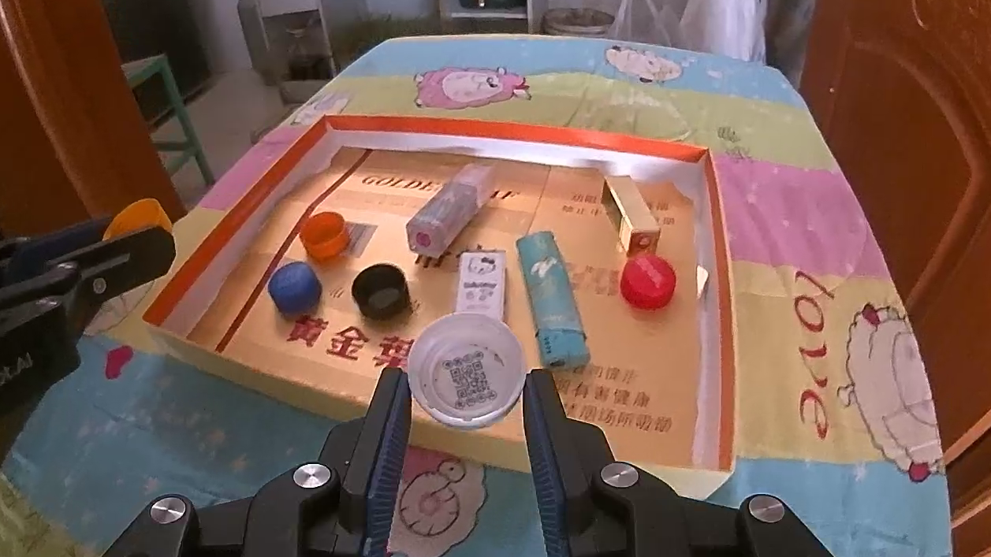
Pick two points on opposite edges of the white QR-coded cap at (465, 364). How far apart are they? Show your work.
Real size ≈ 3.0 cm
Opposite edges: (452, 314), (482, 427)
Size in pixels = √((482 - 452)² + (427 - 314)²) = 117 px
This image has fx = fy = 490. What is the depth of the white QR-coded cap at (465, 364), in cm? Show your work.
Distance from the camera = focal length × real size / size in pixels = 490 × 3.0 / 117 = 12.6 cm
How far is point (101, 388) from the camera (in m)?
0.228
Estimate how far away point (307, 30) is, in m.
1.834
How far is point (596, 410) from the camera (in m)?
0.207
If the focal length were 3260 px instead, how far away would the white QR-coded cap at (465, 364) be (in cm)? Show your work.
Distance from the camera = focal length × real size / size in pixels = 3260 × 3.0 / 117 = 83.6 cm
